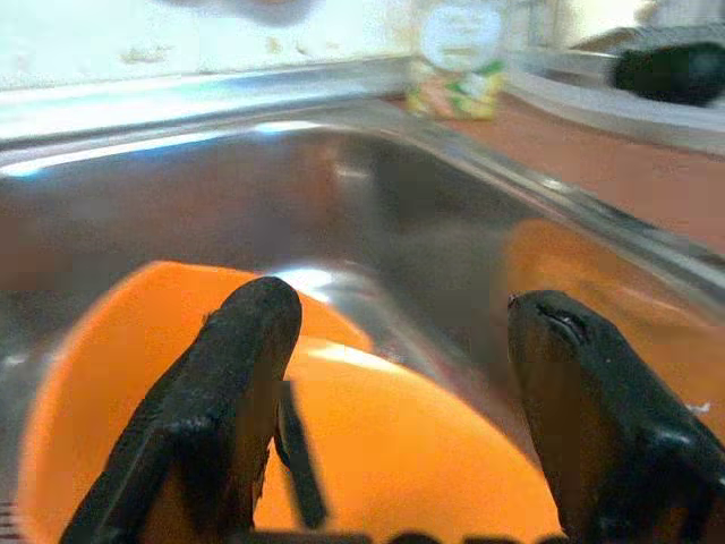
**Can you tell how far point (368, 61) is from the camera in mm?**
436 mm

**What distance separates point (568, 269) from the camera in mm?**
229 mm

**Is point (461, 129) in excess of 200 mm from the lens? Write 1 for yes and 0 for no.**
1

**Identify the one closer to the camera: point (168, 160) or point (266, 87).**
Point (168, 160)

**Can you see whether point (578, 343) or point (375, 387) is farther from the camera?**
Point (375, 387)

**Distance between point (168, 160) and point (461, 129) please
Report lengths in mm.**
221 mm

